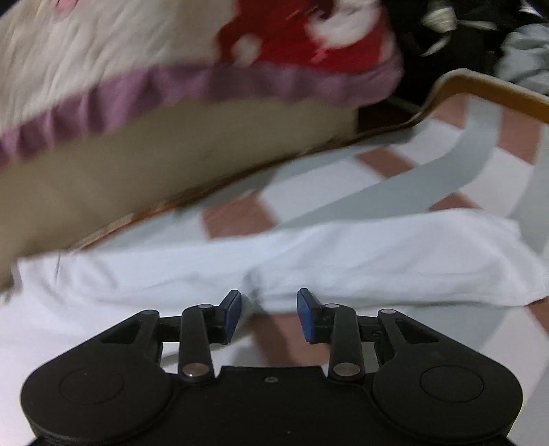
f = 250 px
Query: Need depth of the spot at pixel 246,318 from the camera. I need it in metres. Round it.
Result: 0.17 metres.
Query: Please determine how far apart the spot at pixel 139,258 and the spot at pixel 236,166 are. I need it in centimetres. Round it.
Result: 17 centimetres.
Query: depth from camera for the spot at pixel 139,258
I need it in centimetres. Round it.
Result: 21 centimetres.
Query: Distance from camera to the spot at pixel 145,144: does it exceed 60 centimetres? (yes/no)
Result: No.
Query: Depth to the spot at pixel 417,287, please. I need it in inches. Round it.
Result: 6 inches.
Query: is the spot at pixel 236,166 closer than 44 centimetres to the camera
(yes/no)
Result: Yes.
